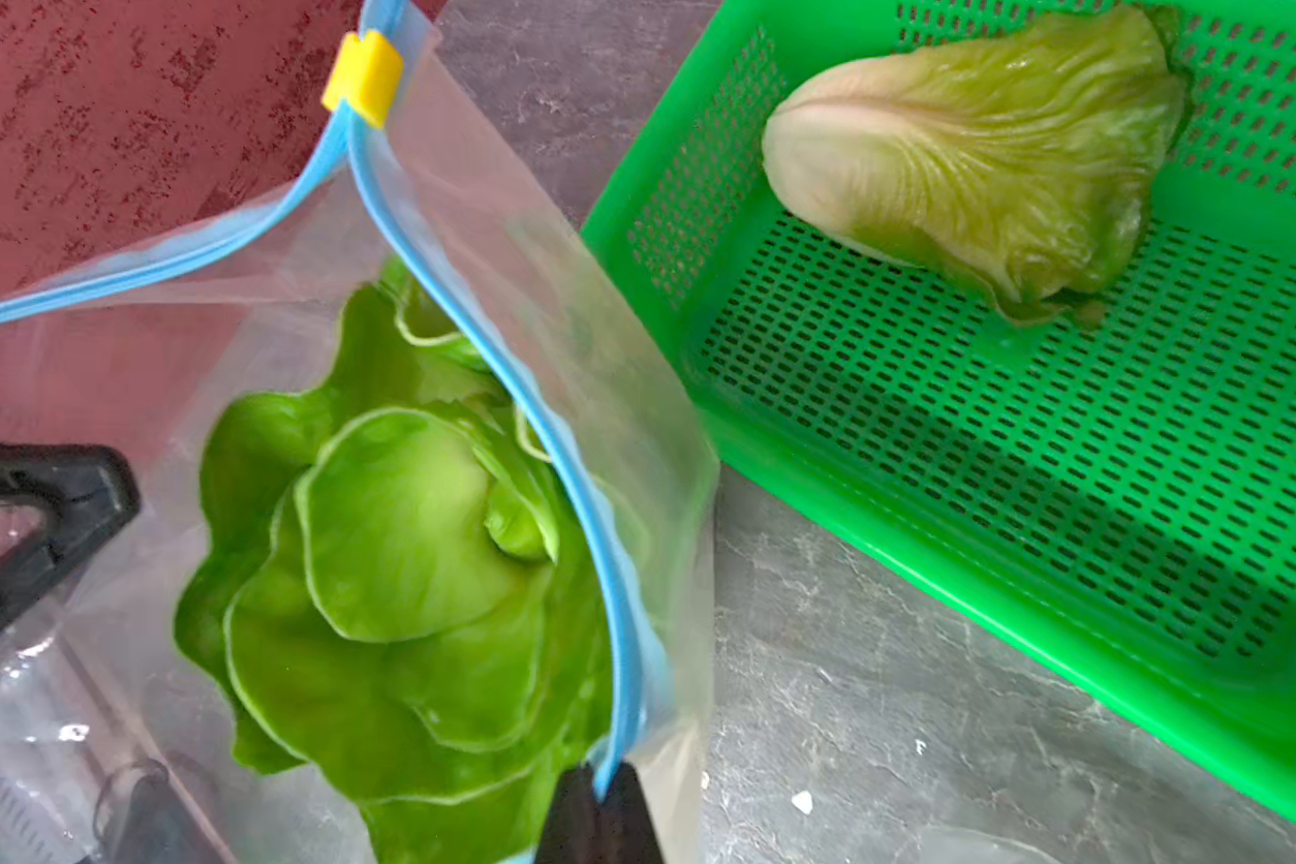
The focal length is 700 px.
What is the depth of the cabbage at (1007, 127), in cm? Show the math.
Real size ≈ 14.0 cm
Edges: (857, 59), (1150, 193)
Apparent size = √((1150 − 857)² + (193 − 59)²) = 322 px
Depth = focal length × real size ÷ apparent size = 700 × 14.0 ÷ 322 = 30.4 cm
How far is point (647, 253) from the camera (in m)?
0.371
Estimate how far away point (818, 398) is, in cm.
37.9
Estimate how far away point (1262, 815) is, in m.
0.276
